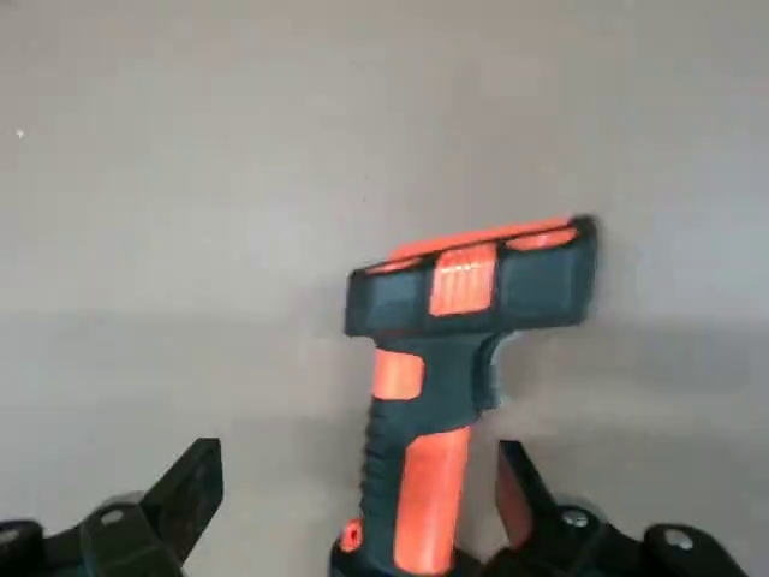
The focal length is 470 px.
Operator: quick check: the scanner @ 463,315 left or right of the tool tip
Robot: Right.
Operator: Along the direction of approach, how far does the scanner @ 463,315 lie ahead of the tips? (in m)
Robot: 0.018 m.
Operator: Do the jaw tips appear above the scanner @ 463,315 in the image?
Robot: No.
